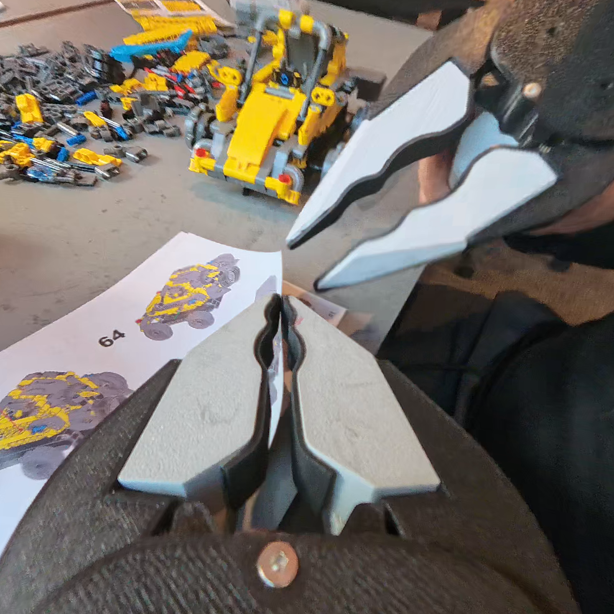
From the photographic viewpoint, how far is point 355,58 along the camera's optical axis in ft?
1.579

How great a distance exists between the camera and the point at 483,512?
6.0 centimetres

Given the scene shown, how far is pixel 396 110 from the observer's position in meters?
0.157

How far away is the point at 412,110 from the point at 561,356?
0.639ft

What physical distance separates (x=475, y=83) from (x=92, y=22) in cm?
54.9

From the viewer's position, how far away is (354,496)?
64 mm

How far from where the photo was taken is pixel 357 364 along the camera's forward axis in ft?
0.311

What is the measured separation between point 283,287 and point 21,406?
14.5cm

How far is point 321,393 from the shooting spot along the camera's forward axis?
0.084 m

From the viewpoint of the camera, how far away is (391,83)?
15.9 centimetres

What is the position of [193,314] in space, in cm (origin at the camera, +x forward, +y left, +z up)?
(19.0, 6.7, -0.6)

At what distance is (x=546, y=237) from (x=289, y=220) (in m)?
0.186

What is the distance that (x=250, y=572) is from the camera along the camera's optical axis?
0.046 metres

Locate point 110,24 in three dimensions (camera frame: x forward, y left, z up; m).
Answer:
(0.463, 0.270, 0.377)

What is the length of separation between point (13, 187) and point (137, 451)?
27.5cm

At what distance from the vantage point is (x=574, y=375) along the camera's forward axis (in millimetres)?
218

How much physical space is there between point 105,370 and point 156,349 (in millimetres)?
26

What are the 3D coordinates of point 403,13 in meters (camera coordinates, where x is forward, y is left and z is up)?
(0.627, -0.158, 0.495)
